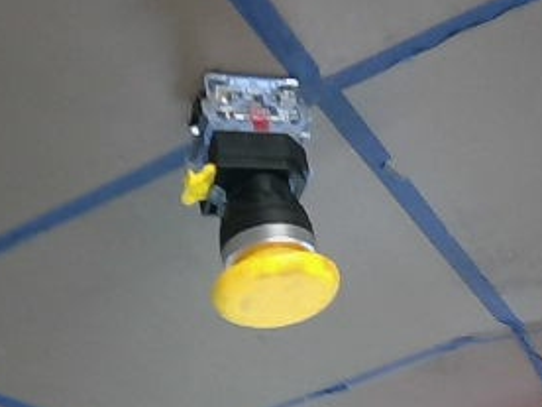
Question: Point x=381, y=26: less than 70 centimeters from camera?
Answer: Yes

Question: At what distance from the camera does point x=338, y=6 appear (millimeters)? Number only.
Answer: 284

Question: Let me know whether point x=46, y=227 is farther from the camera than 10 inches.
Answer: Yes

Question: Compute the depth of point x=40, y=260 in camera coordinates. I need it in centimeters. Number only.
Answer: 37.5

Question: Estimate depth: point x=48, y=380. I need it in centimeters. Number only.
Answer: 46.5

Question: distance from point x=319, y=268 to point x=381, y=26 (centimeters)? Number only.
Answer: 8.3

